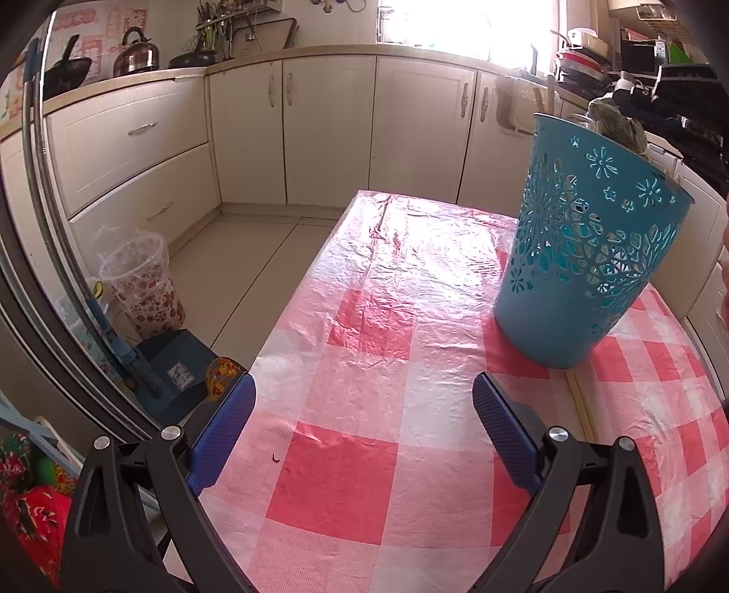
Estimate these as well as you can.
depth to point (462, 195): 105.0 centimeters
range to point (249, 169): 111.4 centimeters
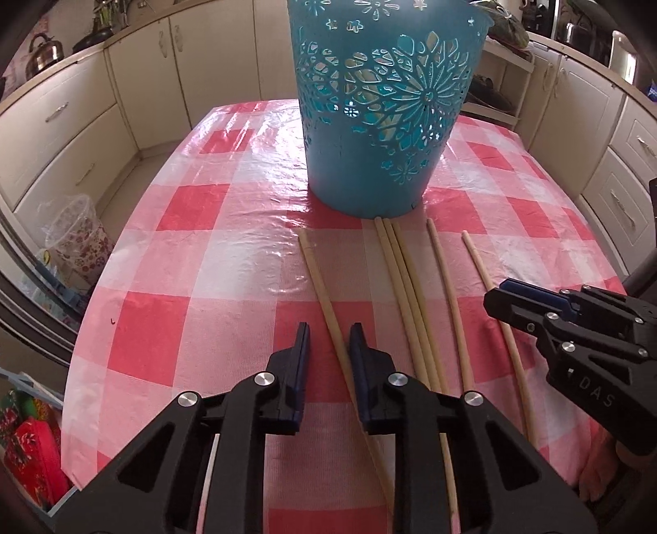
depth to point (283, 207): 18.8 centimeters
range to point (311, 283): 15.0 centimeters
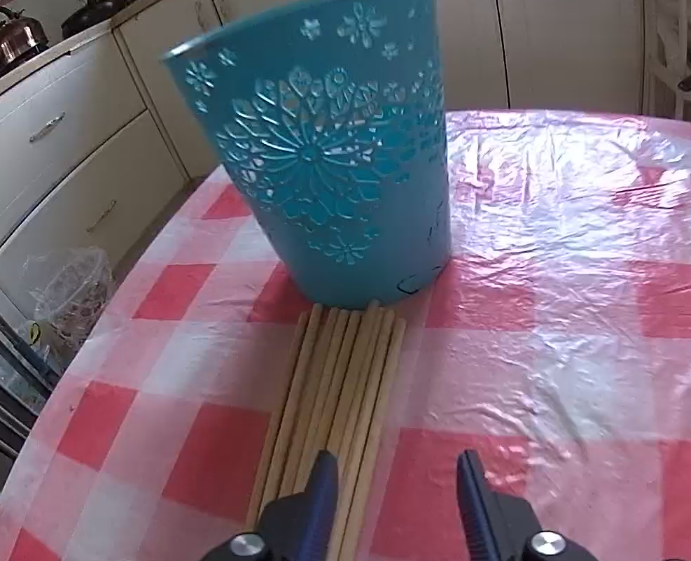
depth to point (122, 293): 32.6 centimeters
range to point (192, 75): 15.1 centimeters
